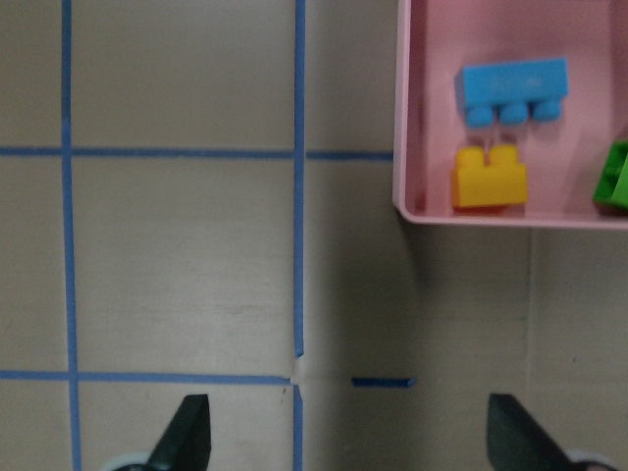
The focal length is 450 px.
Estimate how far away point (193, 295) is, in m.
0.479
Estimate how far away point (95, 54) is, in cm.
46.2
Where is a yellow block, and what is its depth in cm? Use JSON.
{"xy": [497, 183], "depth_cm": 43.4}
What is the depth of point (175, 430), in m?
0.121
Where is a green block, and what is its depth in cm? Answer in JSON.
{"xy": [611, 191], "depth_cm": 44.8}
